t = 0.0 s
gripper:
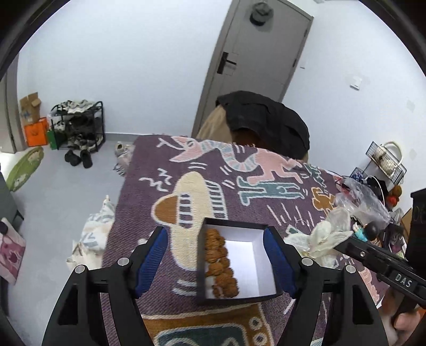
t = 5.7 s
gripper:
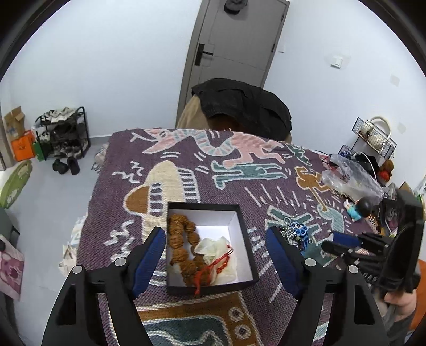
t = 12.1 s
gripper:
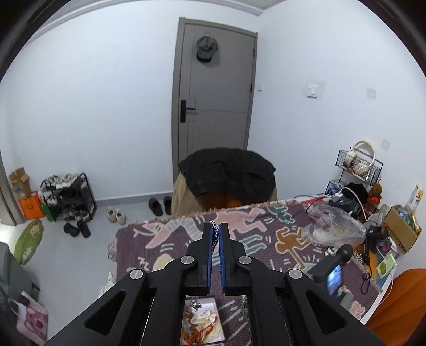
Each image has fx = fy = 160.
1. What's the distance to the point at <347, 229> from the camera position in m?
Roughly 0.443 metres from the viewpoint.
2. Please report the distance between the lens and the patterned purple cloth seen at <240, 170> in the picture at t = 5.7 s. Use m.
About 0.399 metres.
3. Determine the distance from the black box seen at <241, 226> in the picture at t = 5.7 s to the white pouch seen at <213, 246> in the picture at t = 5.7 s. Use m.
Close to 0.047 metres.
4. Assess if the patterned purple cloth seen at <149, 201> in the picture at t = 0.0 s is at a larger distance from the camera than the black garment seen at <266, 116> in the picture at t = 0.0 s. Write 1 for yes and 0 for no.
0
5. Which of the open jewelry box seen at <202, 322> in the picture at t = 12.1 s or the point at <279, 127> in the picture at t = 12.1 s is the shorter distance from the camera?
The open jewelry box seen at <202, 322> in the picture at t = 12.1 s is closest.
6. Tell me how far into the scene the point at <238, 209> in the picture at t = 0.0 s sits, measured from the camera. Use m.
0.333 metres.
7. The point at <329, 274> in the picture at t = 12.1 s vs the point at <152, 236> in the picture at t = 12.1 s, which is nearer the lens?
The closer one is the point at <329, 274> in the picture at t = 12.1 s.
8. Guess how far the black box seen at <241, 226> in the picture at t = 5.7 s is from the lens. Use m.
About 0.218 metres.
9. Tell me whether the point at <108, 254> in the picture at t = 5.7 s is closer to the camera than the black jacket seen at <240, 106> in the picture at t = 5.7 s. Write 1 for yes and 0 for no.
1
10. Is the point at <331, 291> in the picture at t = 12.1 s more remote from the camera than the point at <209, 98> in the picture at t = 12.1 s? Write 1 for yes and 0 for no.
0
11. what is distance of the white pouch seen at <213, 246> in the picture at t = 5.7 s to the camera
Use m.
Roughly 0.209 metres from the viewpoint.
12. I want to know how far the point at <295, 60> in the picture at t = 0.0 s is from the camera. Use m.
Maybe 1.214 metres.
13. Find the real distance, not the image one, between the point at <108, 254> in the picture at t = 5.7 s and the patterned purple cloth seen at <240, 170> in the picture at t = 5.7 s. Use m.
Estimated: 0.332 metres.
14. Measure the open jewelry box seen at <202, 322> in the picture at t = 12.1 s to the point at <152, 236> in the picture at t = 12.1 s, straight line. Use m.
~0.316 metres
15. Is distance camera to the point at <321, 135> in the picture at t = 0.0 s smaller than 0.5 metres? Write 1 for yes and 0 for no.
0
